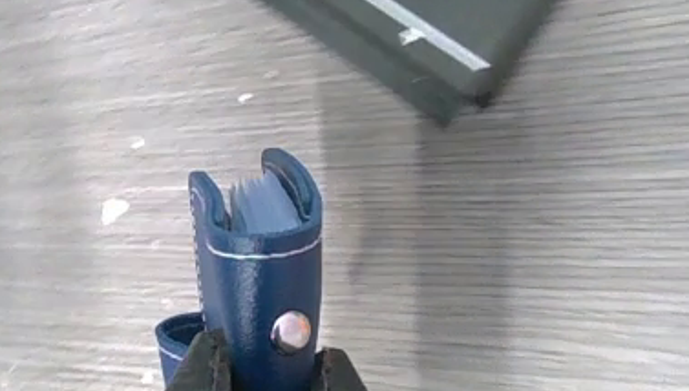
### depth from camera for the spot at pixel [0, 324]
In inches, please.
12.3

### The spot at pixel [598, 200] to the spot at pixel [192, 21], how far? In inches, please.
5.1

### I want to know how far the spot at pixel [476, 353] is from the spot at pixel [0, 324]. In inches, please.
7.7

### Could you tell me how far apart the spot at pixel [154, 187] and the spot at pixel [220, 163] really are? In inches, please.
1.1

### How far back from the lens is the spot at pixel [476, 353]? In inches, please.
9.1

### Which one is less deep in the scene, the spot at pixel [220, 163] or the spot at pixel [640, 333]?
spot at pixel [640, 333]

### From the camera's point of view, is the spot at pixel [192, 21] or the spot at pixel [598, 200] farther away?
spot at pixel [192, 21]

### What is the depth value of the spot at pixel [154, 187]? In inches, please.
10.4

